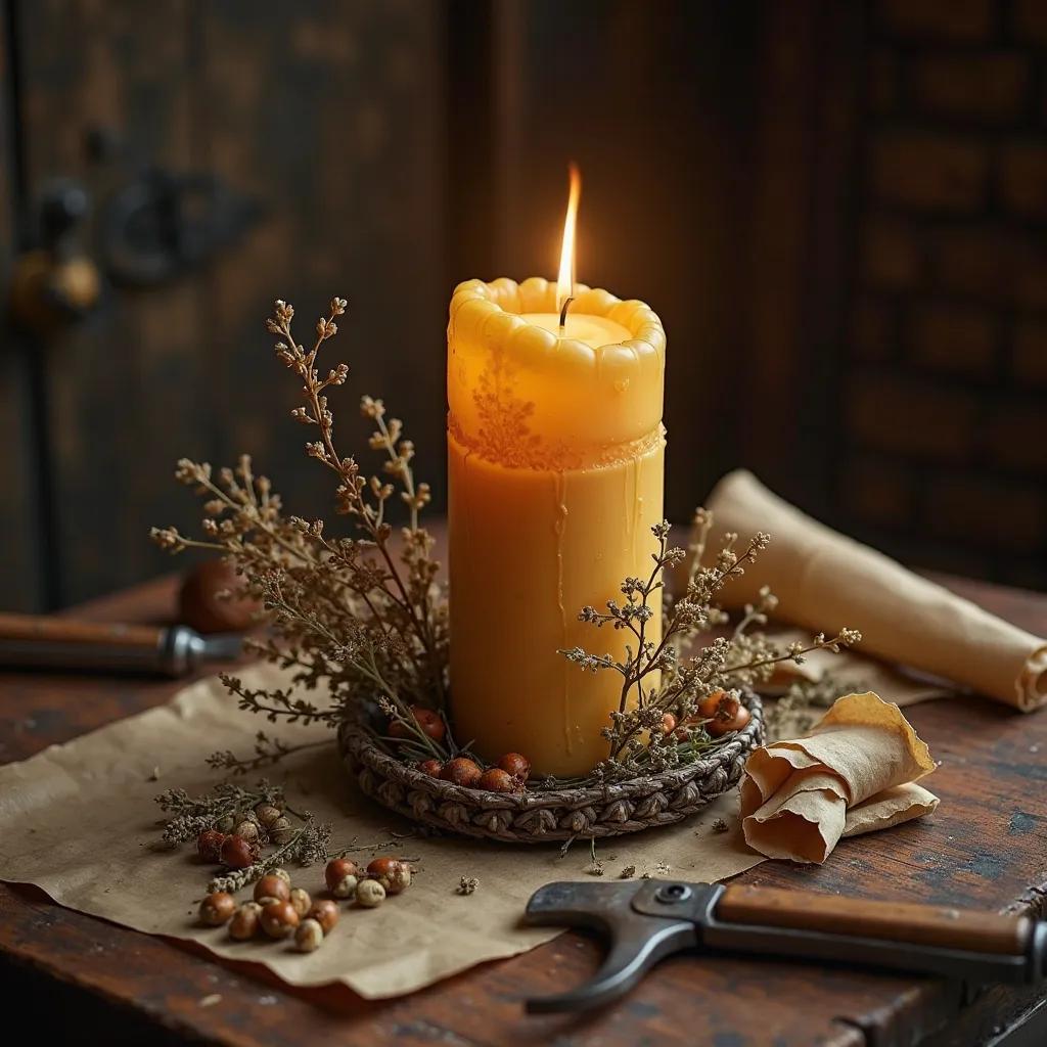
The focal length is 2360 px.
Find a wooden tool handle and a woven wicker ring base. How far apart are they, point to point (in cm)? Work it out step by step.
Wooden tool handle: pixel (876, 919), depth ≈ 66.2 cm
Woven wicker ring base: pixel (549, 801), depth ≈ 71.5 cm
Difference across the image ≈ 9.5 cm
Depth difference = 71.5 - 66.2 = 5.3 cm
Distance = √(difference across the image² + depth difference²) = √(9.5² + 5.3²) = 10.9 cm
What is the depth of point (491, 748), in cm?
74.7
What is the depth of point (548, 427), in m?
0.71
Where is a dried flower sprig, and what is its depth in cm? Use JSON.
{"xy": [324, 577], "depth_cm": 77.6}
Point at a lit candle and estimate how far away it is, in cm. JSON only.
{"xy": [548, 503], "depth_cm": 71.9}
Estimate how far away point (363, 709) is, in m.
0.77
